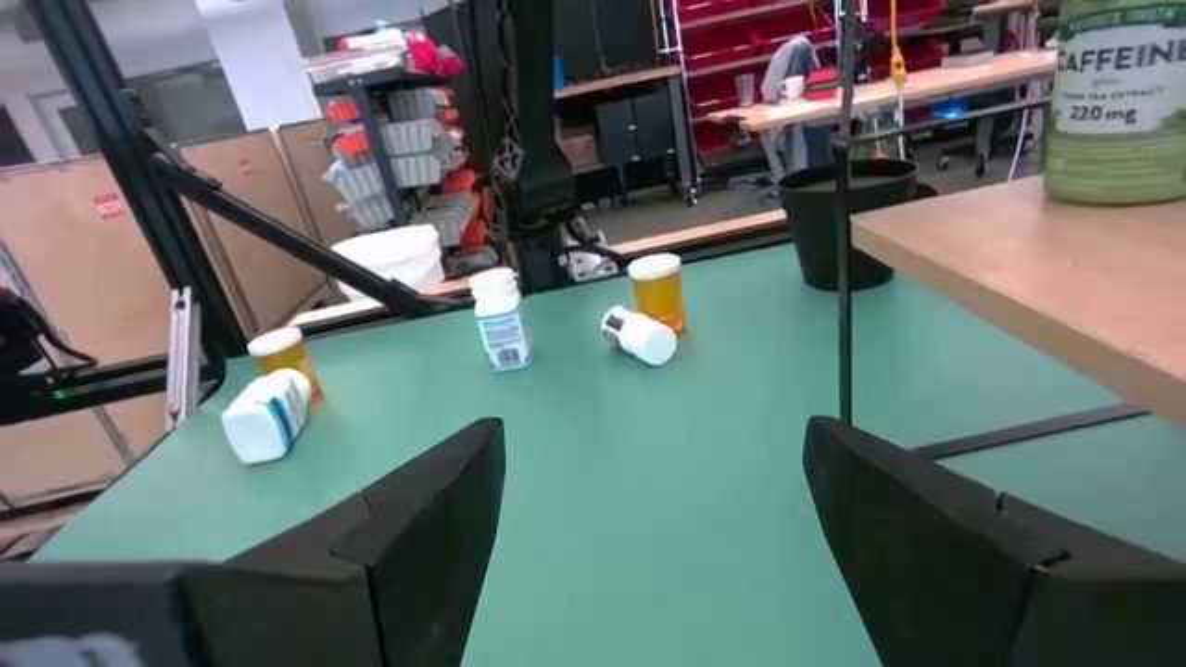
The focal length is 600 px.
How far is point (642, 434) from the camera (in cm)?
40.1
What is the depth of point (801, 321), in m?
0.503
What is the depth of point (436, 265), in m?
2.388
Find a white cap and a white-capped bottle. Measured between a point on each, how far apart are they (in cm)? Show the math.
White cap: at (653, 267), depth ≈ 51.4 cm
White-capped bottle: at (492, 284), depth ≈ 50.9 cm
Gap in the image plane ≈ 13.8 cm
Depth gap = 51.4 − 50.9 = 0.5 cm
Distance = √(gap in the image plane² + depth gap²) = √(13.8² + 0.5²) = 13.8 cm
